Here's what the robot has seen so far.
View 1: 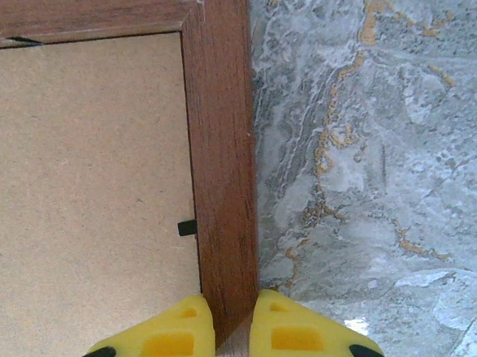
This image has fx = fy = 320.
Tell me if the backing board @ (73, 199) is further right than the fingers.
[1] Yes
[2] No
[2]
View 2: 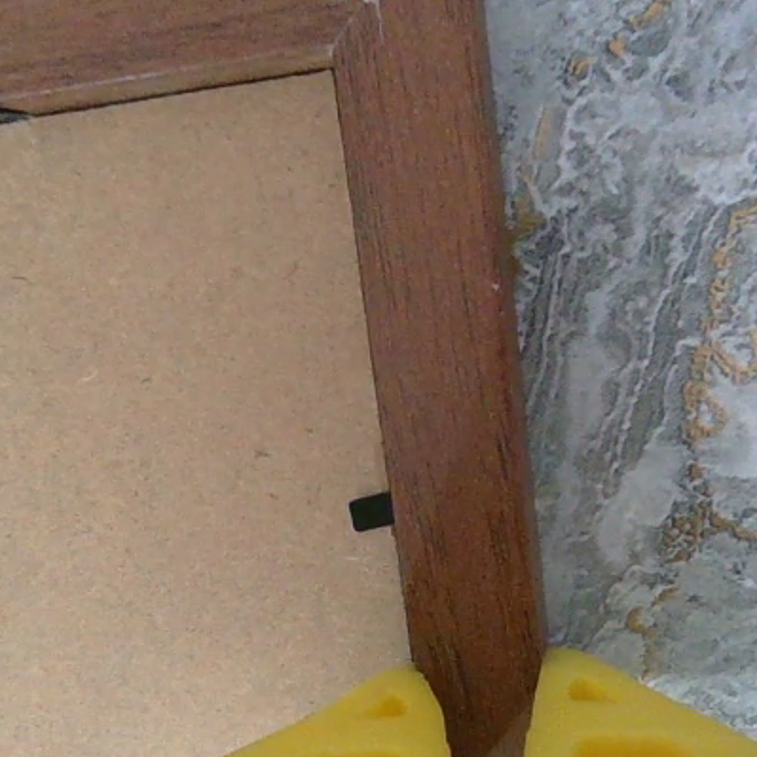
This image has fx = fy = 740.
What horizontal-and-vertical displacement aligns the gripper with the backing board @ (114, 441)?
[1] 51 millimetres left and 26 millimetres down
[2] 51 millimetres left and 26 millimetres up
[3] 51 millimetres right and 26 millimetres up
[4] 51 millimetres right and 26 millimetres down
[2]
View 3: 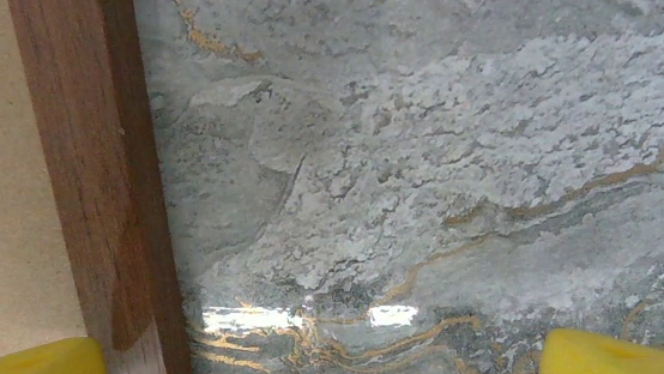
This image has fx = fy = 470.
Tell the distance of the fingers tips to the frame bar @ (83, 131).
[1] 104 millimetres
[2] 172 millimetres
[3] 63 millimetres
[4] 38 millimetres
[3]
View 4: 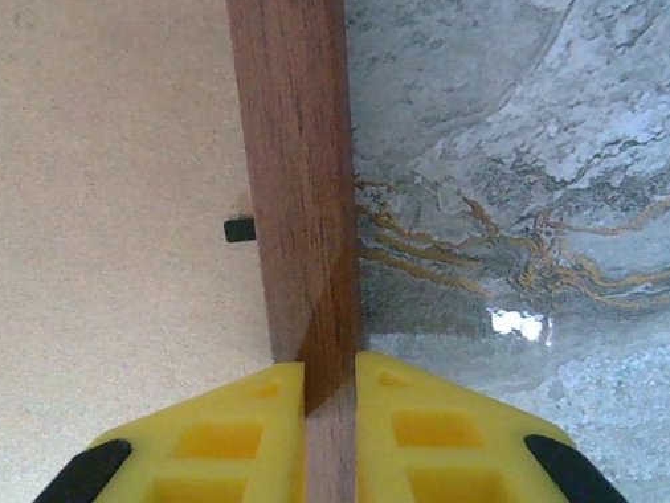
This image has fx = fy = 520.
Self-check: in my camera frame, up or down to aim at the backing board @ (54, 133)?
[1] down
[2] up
[2]
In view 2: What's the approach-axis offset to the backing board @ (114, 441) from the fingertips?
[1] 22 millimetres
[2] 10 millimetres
[1]
